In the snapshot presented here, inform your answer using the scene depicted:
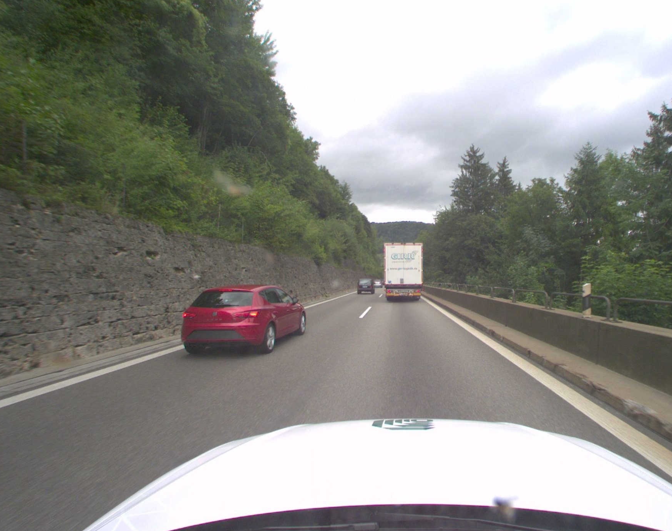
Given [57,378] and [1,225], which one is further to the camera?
[1,225]

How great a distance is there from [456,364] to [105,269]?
7.95m

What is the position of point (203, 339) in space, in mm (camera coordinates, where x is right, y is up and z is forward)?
(-2089, -1207, 6514)

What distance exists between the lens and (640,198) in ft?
40.3

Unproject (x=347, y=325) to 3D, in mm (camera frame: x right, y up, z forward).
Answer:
(468, -1972, 12393)

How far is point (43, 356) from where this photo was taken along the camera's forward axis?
7.29 m

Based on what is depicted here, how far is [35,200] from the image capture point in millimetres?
8119

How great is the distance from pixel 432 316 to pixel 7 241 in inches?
474

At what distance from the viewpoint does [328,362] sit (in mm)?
6827

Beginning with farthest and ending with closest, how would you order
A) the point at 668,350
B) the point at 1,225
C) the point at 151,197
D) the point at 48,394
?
1. the point at 151,197
2. the point at 1,225
3. the point at 48,394
4. the point at 668,350

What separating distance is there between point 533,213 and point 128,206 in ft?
90.7

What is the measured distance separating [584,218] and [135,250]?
2436 centimetres

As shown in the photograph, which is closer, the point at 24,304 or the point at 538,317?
the point at 24,304

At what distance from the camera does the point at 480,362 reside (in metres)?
6.37

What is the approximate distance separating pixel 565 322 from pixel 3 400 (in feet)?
28.7

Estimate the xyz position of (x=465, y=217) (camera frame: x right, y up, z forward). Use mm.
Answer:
(18299, 6595, 50010)

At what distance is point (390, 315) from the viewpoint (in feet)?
50.3

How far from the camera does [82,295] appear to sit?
334 inches

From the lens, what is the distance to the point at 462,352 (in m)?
7.28

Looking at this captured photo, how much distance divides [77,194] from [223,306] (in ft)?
16.8

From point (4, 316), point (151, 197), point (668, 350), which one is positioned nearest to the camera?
point (668, 350)

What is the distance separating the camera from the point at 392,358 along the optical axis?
7124 mm

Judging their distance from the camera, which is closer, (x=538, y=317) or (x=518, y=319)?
(x=538, y=317)
